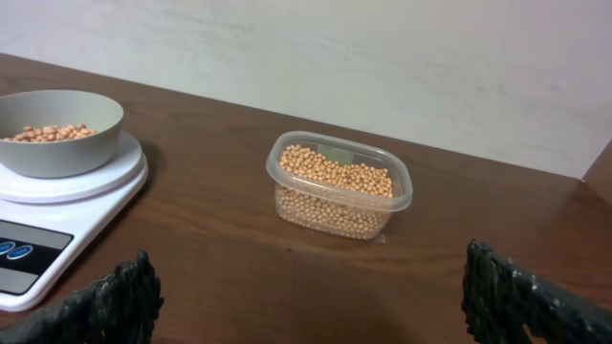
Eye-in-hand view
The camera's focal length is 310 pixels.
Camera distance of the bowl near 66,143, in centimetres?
26.9
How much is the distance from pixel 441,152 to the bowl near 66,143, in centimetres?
58.9
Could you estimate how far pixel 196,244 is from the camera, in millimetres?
309
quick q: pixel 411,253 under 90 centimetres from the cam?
yes
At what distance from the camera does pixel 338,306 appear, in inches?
11.0
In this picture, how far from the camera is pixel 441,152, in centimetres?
61.0
